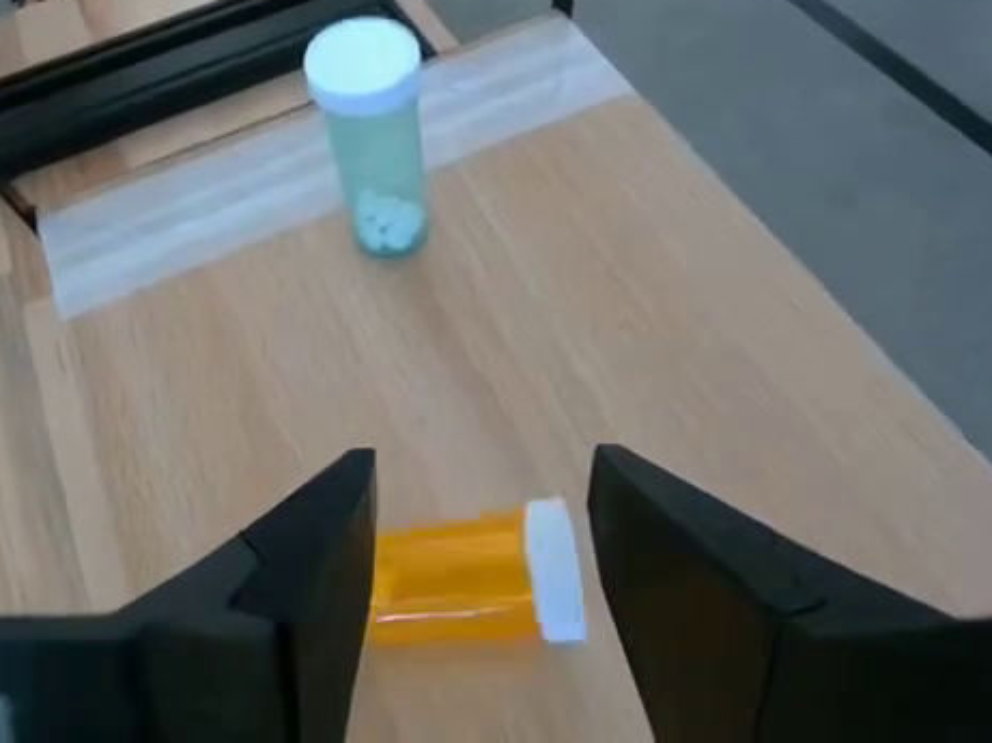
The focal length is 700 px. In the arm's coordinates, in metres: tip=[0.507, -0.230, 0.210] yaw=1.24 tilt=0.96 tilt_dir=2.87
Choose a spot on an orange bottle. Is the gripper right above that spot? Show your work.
Orange bottle: at (463, 571)
Going straight down, the gripper lands at: (490, 566)
Gap right in the image ~ -0.006 m
Gap up in the image ~ -0.001 m
Image right, in the arm's axes = (cos(yaw), sin(yaw)) = (cos(1.24), sin(1.24)) = (0.325, 0.946)
Image up, in the arm's axes = (-sin(yaw), cos(yaw)) = (-0.946, 0.325)
Move = gap right * image right + gap up * image up = -0.006 * (0.325, 0.946) + (-0.001) * (-0.946, 0.325) = (-0.001, -0.006) m
New position = tip + move = (0.507, -0.230) + (-0.001, -0.006) = (0.506, -0.236) m
Length of the move = sqrt((-0.001)**2 + (-0.006)**2) = 0.006 m
Lined up (within 0.02 m)? 0.006 < 0.02, so yes
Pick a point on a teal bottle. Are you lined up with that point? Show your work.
Teal bottle: at (366, 128)
Going straight down, the gripper lands at: (490, 566)
Gap right in the image ~ -0.025 m
Gap up in the image ~ 0.091 m
Image right, in the arm's axes = (cos(yaw), sin(yaw)) = (cos(1.24), sin(1.24)) = (0.325, 0.946)
Image up, in the arm's axes = (-sin(yaw), cos(yaw)) = (-0.946, 0.325)
Move = gap right * image right + gap up * image up = -0.025 * (0.325, 0.946) + 0.091 * (-0.946, 0.325) = (-0.094, 0.006) m
New position = tip + move = (0.507, -0.230) + (-0.094, 0.006) = (0.413, -0.224) m
Length of the move = sqrt((-0.094)**2 + 0.006**2) = 0.094 m
Lined up (within 0.02 m)? 0.094 >= 0.02, so no
